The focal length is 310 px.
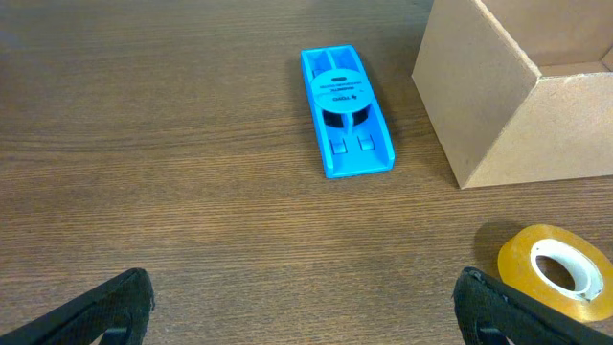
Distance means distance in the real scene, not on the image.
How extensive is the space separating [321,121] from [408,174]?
0.080 m

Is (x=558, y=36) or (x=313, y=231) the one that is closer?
(x=313, y=231)

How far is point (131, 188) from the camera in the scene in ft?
0.803

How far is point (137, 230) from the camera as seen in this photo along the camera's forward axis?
0.736ft

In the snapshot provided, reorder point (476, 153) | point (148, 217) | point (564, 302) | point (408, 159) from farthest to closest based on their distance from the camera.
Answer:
point (408, 159) → point (148, 217) → point (476, 153) → point (564, 302)

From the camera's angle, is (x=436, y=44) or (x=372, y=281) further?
(x=436, y=44)

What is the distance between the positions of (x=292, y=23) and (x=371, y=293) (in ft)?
1.030

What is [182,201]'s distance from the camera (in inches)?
9.32

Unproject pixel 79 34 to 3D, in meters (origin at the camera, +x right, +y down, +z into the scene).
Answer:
(-0.274, -0.167, 0.371)

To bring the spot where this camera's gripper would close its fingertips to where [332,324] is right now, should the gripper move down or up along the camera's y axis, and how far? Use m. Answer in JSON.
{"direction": "down", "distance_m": 0.057}

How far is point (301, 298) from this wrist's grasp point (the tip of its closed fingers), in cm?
10.9

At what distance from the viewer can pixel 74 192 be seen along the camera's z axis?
244mm

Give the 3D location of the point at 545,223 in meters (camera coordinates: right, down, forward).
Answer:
(0.168, 0.036, 0.217)

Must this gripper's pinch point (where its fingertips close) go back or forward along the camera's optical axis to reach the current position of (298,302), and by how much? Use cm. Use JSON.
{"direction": "forward", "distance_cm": 9.8}

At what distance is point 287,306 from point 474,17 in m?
0.215

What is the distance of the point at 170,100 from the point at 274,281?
20.6cm

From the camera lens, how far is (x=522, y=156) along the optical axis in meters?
0.203

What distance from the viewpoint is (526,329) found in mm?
66

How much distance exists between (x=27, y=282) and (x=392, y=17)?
420 millimetres

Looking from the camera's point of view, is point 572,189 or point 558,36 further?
point 558,36

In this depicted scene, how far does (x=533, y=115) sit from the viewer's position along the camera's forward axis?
171 mm

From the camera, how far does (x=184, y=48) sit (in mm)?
349

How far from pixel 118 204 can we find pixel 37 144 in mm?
114

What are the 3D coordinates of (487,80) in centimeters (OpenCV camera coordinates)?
(11.0, -5.6, 18.9)

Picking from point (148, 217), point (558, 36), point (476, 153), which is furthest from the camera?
point (558, 36)

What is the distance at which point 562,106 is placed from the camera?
0.167 metres

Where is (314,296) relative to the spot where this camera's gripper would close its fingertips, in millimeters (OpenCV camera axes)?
(6, 44, 100)
